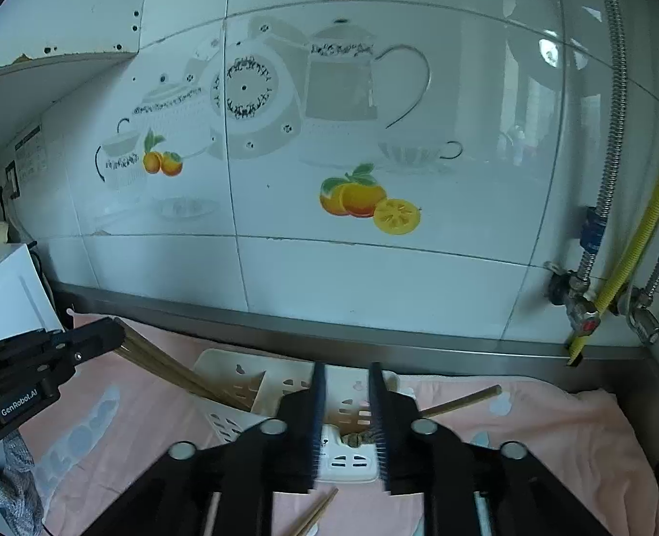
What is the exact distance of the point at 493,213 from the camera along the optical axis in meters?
0.261

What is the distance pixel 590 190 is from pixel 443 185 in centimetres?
17.0

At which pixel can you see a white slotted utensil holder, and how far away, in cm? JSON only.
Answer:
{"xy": [267, 388], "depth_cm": 27.5}

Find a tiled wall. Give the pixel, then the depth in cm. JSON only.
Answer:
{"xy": [345, 257], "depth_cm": 31.8}

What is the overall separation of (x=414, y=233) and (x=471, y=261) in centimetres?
6.9

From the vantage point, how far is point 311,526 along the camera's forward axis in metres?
0.230

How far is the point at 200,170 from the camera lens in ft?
0.981

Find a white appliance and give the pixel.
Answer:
[5, 291]

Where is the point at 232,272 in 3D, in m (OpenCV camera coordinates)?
(-0.121, 0.004, 0.358)

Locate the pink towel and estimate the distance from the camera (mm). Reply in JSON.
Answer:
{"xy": [563, 432], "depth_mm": 275}

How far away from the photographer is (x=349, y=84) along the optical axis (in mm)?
233

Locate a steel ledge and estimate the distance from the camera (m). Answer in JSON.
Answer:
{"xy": [393, 342], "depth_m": 0.338}

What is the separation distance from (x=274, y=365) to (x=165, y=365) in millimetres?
110

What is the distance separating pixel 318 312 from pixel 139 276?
28.9 centimetres

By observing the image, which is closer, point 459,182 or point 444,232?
point 459,182

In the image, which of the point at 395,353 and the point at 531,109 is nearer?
the point at 531,109

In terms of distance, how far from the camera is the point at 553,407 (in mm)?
292

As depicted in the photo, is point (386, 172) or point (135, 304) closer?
point (386, 172)

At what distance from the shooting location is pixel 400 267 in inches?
12.23

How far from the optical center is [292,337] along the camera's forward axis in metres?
0.358

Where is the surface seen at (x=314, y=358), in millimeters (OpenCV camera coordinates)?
(-19, 112, 362)

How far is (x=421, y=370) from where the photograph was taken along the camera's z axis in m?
0.340
